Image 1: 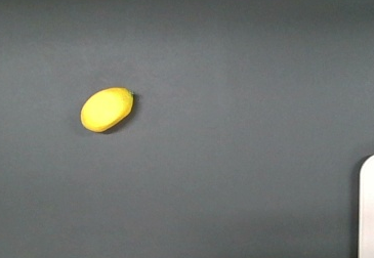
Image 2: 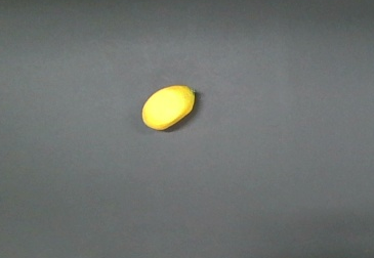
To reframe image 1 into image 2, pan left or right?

left

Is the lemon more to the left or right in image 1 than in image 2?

left

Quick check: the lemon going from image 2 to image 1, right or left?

left

